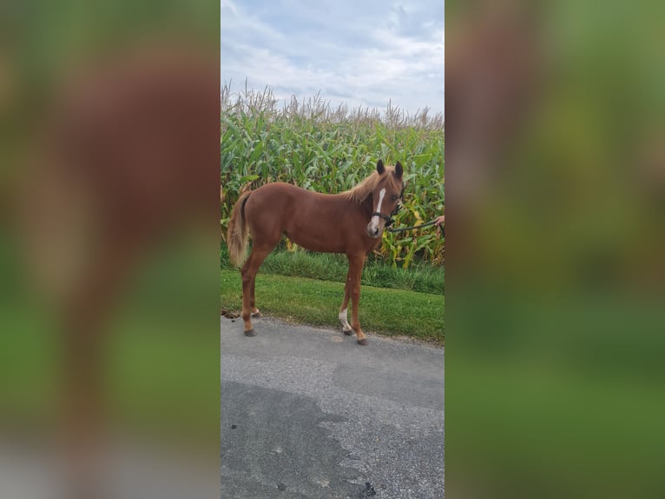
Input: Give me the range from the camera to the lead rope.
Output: 11.1 ft
